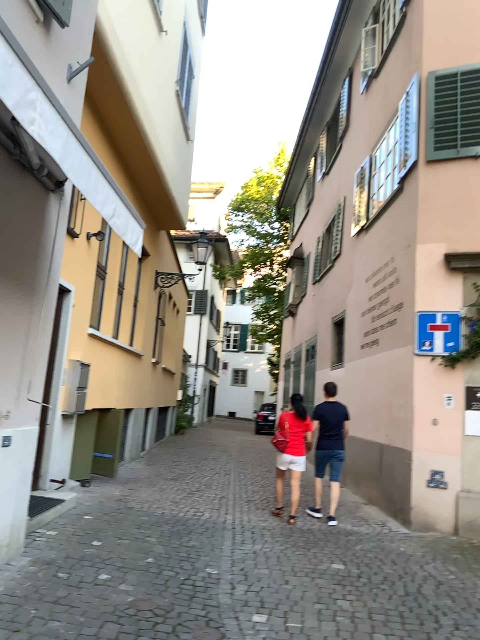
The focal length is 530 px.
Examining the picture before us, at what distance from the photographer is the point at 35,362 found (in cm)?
419

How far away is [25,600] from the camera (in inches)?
132

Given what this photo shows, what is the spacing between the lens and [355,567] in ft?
15.5

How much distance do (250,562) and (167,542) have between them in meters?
0.81

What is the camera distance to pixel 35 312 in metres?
4.12

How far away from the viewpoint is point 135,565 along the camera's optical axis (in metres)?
4.24

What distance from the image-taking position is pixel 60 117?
247 centimetres

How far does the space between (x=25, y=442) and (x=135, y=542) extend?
1420mm

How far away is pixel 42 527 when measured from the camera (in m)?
4.80

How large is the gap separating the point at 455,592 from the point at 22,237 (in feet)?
14.6

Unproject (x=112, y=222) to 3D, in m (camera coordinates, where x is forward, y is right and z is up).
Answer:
(3.69, -0.88, 0.63)

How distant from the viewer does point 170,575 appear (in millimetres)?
4137

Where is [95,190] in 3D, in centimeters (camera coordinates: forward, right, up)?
(314, -85, 73)

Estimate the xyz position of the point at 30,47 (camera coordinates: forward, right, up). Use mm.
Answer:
(3934, -1545, 1963)

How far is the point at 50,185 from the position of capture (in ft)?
14.0
